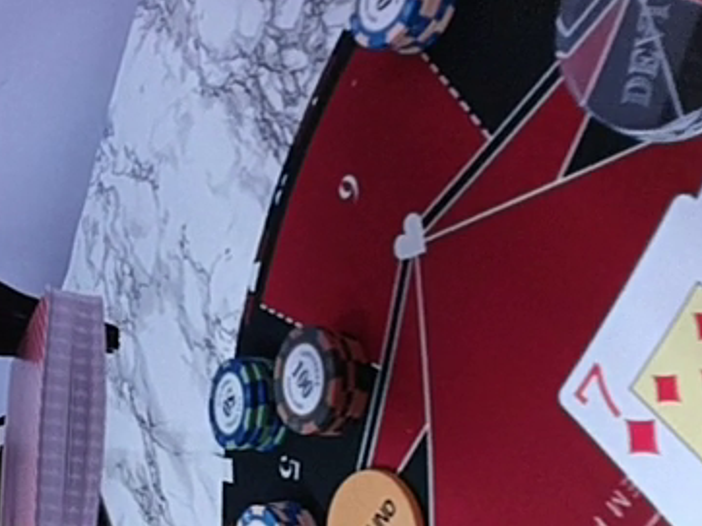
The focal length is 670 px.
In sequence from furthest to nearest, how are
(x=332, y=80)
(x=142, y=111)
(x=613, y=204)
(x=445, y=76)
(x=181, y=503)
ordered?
1. (x=142, y=111)
2. (x=181, y=503)
3. (x=332, y=80)
4. (x=445, y=76)
5. (x=613, y=204)

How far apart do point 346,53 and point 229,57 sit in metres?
0.124

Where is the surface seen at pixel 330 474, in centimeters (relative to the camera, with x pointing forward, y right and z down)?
(24.6, -0.6, 8.0)

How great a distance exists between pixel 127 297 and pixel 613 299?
37.2cm

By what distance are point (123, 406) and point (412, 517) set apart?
29.8 centimetres

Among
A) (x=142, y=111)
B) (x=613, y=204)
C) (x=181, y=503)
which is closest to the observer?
(x=613, y=204)

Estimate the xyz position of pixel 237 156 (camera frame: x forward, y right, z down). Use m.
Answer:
(0.348, -0.059, -0.057)

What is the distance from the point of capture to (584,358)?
169 millimetres

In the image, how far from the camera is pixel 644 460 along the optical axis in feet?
0.490

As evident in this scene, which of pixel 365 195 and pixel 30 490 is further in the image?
pixel 365 195

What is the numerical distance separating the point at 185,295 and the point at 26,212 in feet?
1.115

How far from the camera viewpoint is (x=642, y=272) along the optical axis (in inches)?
6.26

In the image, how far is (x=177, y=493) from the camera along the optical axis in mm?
354

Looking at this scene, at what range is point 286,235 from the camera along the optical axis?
0.962 ft

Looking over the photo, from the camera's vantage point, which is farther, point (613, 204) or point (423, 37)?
point (423, 37)

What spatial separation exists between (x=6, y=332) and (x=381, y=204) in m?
0.137

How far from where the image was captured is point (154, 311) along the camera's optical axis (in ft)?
1.367

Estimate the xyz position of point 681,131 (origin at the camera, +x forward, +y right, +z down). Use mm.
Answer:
(149, 81, -32)

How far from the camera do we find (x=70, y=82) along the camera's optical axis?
583 mm

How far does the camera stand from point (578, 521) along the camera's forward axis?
0.527 feet

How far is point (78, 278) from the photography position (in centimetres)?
57.8

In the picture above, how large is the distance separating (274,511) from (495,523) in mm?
99
